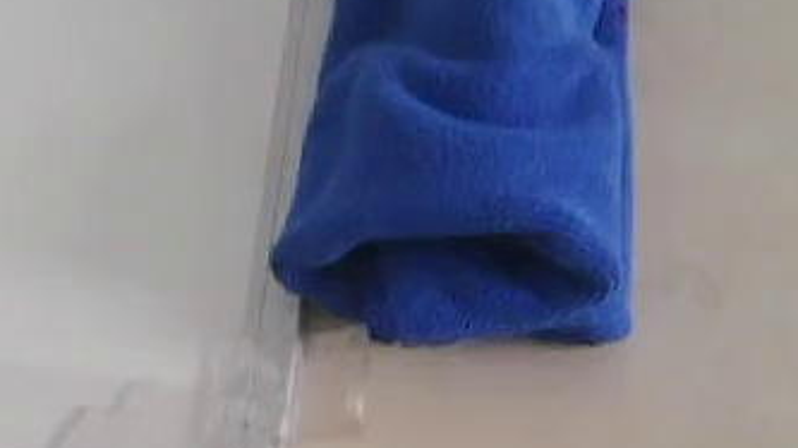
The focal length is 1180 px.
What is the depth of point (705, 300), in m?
0.285
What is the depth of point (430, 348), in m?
0.296
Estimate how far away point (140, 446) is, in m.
0.299
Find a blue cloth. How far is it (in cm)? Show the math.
Location: (482, 109)
Opposite edges: (317, 99), (631, 110)
Apparent span = √((631 - 317)² + (110 - 99)²) = 314 px
Actual span ≈ 7.5 cm
Depth = focal length × actual span / apparent span = 1180 × 7.5 / 314 = 28.2 cm
